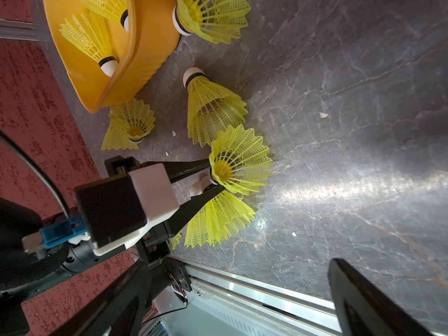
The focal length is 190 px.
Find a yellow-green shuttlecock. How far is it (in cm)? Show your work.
Location: (216, 107)
Edges: (188, 107), (245, 102)
Size in pixels = √((245 - 188)² + (107 - 102)²) = 57 px
Physical size ≈ 5.6 cm
Depth = focal length · physical size / size in pixels = 190 · 5.6 / 57 = 18.7 cm
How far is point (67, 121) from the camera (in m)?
0.651
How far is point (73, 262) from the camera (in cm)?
16.2
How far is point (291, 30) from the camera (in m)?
0.150
